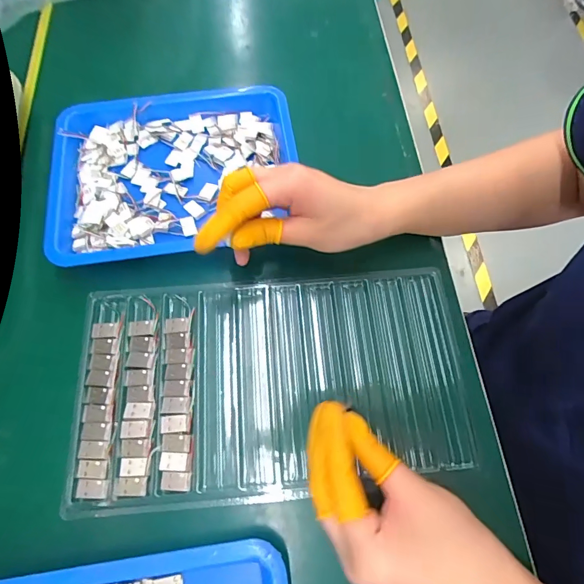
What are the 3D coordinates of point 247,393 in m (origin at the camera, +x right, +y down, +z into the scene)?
(-0.035, 0.079, 0.296)

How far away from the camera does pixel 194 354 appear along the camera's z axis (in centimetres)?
29.9

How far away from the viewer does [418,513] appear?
0.214 m

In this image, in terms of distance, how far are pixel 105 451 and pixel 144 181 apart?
233 mm

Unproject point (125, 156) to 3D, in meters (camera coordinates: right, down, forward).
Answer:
(-0.159, -0.130, 0.366)

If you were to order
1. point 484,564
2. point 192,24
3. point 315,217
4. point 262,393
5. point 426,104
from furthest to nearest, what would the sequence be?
point 426,104
point 192,24
point 262,393
point 315,217
point 484,564

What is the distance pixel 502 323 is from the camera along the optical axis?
372mm

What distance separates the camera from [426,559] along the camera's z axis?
20.0 centimetres

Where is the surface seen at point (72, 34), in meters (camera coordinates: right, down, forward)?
(-0.260, -0.305, 0.455)

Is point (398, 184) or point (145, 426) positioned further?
point (398, 184)

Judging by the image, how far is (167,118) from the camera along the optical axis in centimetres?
37.6

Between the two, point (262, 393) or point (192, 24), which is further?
point (192, 24)

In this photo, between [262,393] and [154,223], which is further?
[154,223]

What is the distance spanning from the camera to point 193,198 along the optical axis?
13.80 inches

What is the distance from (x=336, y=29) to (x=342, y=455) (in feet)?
1.522

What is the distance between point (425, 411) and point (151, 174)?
31.6 centimetres

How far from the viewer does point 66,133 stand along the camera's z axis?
354 millimetres

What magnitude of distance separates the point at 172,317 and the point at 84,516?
0.146 meters

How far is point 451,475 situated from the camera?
0.267 meters

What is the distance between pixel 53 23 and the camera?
1.454 feet

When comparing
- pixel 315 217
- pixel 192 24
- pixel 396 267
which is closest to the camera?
pixel 315 217

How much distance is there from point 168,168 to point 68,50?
254 mm

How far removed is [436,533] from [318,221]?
20.0 centimetres
